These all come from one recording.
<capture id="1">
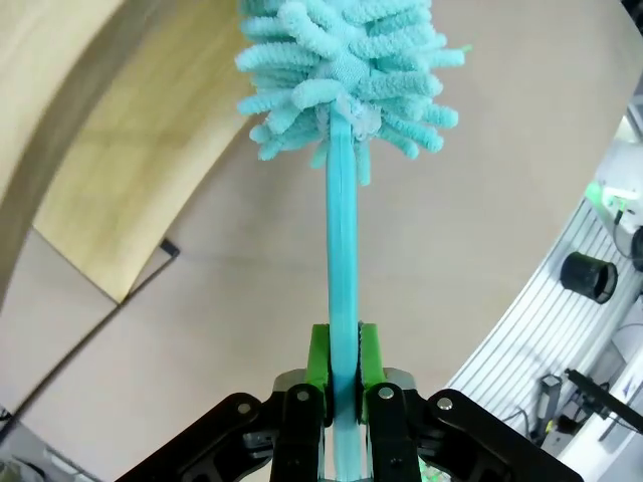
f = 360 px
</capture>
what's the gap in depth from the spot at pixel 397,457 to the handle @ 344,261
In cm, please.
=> approx. 4.2 centimeters
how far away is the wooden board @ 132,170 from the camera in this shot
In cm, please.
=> approx. 20.3 centimeters
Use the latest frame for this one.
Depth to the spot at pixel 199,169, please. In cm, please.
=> approx. 20.8 centimeters
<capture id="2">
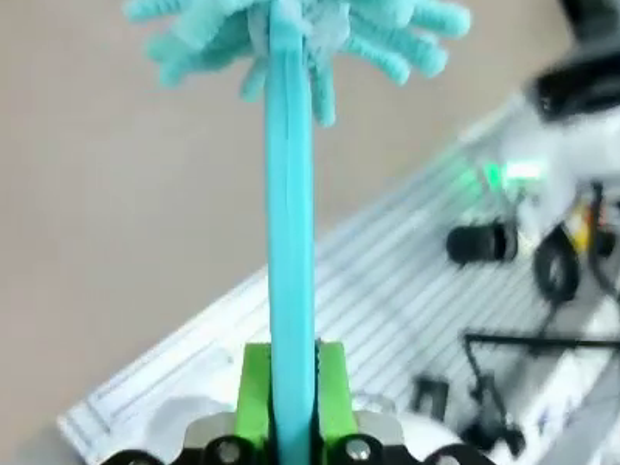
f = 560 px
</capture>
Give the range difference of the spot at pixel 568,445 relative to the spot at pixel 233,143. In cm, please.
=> approx. 36.4 centimeters
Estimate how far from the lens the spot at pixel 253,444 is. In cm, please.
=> approx. 10.6 centimeters
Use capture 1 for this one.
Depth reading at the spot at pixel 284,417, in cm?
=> approx. 9.2 centimeters
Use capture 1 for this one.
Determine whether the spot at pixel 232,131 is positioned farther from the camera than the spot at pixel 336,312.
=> yes
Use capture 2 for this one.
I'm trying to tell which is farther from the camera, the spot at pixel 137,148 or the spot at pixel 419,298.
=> the spot at pixel 419,298
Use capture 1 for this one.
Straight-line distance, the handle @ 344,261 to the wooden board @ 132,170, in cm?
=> approx. 16.1 centimeters
